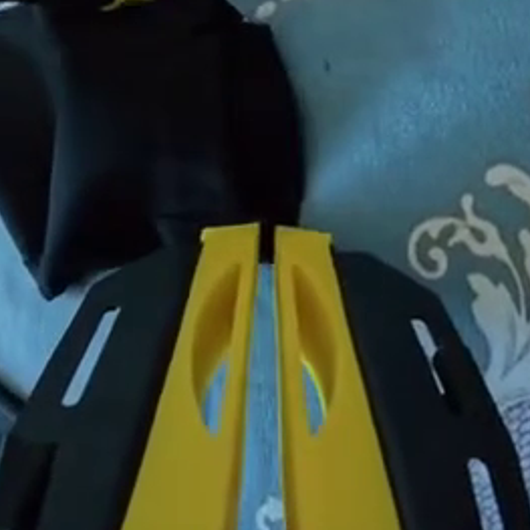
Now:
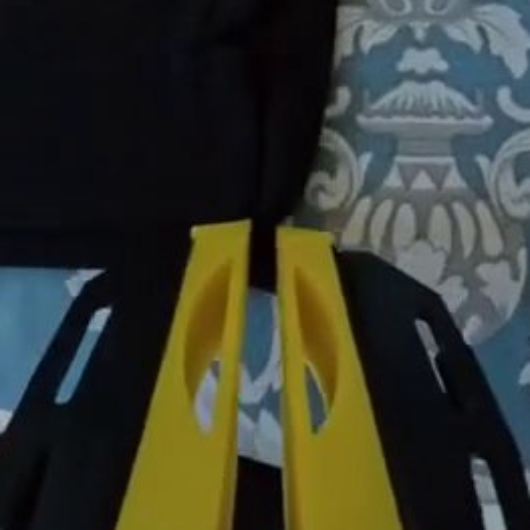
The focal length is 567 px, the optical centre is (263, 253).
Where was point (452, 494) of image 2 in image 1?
on the gripper
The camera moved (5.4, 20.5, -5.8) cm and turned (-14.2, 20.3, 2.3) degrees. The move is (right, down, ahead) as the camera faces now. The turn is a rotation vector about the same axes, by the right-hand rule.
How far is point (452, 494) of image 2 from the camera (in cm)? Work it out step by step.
In image 1: it moves with the camera, so can't triangulate
Estimated depth ~ 6.8 cm
